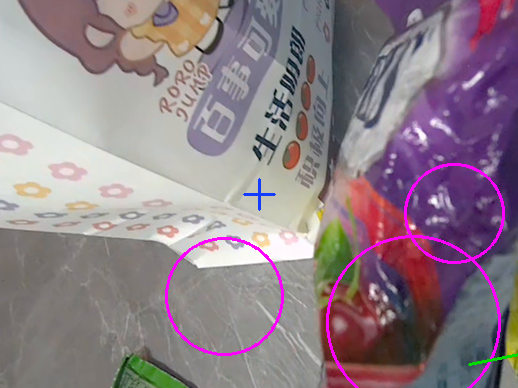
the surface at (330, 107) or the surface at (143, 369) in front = the surface at (330, 107)
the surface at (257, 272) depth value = 39 cm
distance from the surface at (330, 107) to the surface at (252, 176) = 8 cm
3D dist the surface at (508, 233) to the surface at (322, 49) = 26 cm
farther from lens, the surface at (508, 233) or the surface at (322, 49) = the surface at (322, 49)
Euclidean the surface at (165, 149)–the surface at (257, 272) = 16 cm
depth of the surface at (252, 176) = 28 cm
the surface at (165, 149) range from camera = 24 cm
